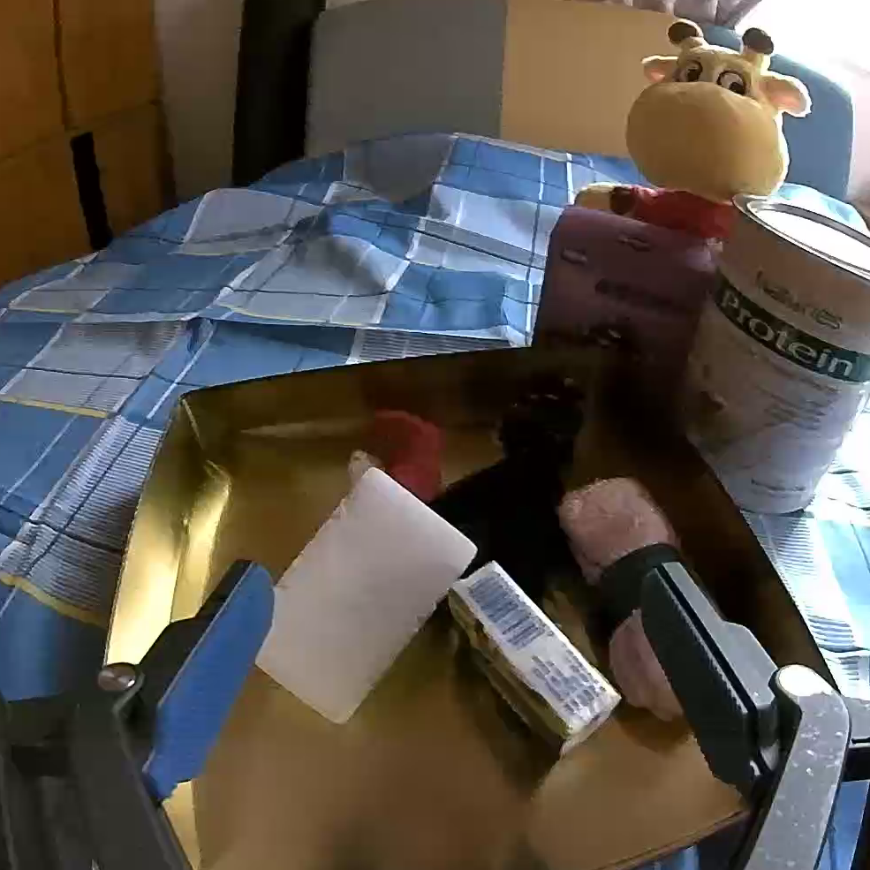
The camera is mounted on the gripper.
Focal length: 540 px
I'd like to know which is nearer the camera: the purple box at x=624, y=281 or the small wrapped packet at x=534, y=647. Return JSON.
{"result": "small wrapped packet"}
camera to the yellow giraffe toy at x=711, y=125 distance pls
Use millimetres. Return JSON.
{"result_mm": 259}
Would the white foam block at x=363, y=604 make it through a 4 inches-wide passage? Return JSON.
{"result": true}
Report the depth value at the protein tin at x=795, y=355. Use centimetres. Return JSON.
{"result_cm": 23.7}
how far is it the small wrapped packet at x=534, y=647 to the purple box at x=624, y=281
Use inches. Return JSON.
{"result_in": 9.0}
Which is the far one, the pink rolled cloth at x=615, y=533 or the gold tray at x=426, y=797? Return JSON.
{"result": "pink rolled cloth"}
